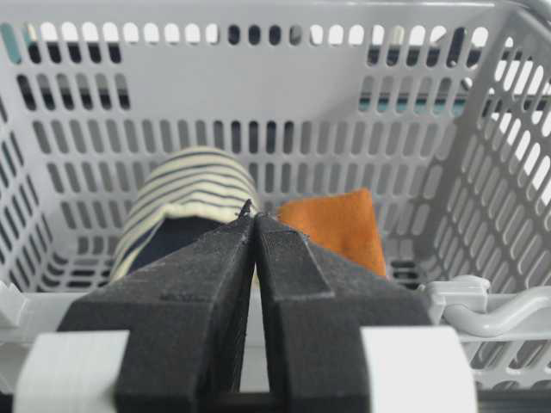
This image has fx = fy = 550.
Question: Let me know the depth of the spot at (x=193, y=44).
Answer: 16.5 inches.

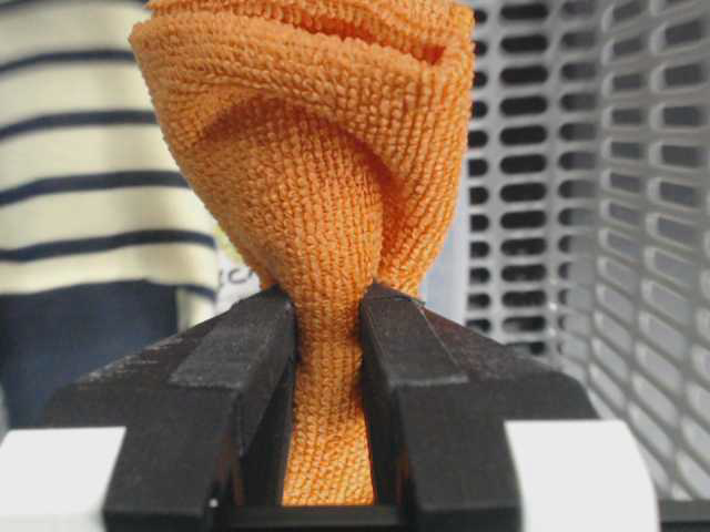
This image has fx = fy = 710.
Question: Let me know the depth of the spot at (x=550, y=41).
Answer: 12.8 inches.

